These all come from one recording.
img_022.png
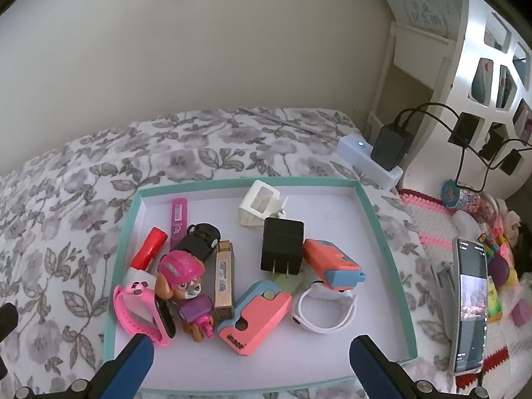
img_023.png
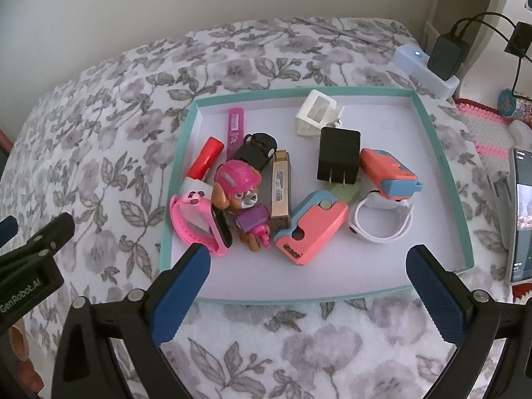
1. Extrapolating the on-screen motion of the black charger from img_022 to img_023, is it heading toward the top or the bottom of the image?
the top
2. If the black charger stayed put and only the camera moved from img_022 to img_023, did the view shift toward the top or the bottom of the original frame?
the bottom
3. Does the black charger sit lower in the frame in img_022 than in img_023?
yes
